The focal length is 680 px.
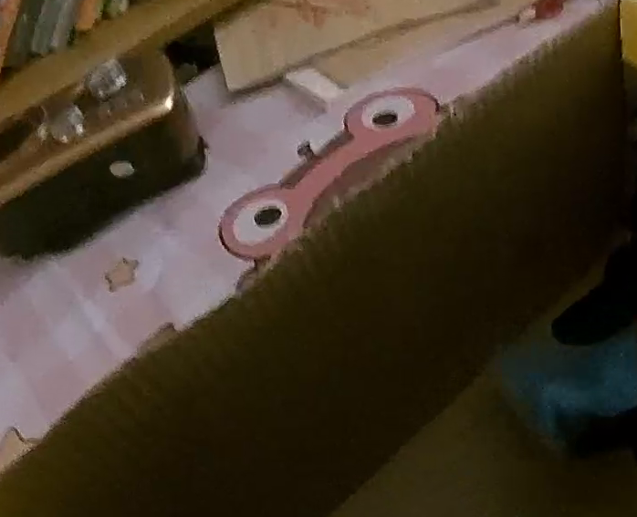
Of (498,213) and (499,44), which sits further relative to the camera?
(499,44)

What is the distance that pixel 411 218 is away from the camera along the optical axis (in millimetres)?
171

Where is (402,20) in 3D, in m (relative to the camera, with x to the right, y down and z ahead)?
(0.050, -0.154, 0.417)

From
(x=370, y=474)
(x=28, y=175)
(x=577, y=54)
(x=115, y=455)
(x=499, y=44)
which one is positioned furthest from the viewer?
(x=499, y=44)

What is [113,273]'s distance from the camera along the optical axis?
0.34 meters

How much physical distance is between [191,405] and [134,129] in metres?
0.22

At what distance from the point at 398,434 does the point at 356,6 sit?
319mm

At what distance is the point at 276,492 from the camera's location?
0.19 metres

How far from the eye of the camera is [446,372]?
0.22m

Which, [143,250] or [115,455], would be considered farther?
[143,250]

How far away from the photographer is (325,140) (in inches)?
14.33

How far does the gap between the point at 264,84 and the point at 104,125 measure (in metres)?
0.12

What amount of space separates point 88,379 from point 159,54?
19.3cm

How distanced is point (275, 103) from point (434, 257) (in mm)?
244

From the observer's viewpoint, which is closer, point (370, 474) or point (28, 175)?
point (370, 474)

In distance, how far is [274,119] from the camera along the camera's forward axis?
1.286 ft

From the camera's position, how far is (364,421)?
0.669 feet

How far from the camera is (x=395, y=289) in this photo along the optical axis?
0.18 metres

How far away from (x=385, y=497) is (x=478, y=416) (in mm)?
44

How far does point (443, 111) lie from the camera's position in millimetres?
357

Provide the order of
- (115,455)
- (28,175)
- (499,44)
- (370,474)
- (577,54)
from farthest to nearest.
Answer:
(499,44), (28,175), (370,474), (577,54), (115,455)

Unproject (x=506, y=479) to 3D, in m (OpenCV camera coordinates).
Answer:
(0.062, 0.073, 0.213)

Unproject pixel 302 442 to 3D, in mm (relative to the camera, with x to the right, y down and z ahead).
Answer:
(-5, 52, 188)
